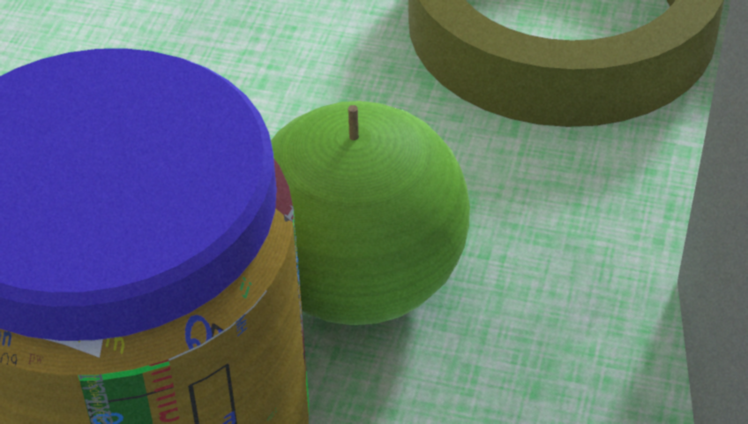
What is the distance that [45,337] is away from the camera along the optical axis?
31.5 cm

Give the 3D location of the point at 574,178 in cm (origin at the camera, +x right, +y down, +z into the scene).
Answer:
(6.1, -1.0, 46.6)

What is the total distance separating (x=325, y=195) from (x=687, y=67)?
0.150 m

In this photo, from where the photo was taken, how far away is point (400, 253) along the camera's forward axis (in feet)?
1.287

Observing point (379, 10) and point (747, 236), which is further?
point (379, 10)

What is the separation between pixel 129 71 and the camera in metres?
0.352

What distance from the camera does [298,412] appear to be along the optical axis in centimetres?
37.9

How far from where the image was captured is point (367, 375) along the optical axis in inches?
16.37

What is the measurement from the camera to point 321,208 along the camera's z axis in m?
0.390

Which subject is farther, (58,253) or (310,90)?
(310,90)

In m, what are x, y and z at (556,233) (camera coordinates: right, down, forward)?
(0.053, 0.006, 0.450)

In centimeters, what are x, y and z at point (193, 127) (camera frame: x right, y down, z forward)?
(-4.0, -1.9, 33.9)

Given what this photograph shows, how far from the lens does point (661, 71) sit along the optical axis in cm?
47.4

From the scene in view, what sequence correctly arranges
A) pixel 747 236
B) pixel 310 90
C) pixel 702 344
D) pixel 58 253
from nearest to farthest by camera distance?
pixel 58 253 → pixel 747 236 → pixel 702 344 → pixel 310 90

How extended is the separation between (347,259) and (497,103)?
0.112 metres

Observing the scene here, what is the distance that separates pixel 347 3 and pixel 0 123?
20.5 cm

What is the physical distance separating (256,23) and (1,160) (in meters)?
0.197

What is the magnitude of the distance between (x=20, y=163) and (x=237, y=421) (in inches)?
2.97

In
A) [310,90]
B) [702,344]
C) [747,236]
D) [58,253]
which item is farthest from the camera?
[310,90]

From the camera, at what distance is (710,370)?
1.248 ft

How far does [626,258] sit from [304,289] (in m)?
0.101

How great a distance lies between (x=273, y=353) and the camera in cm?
34.8

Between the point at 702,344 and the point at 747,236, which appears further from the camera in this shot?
the point at 702,344
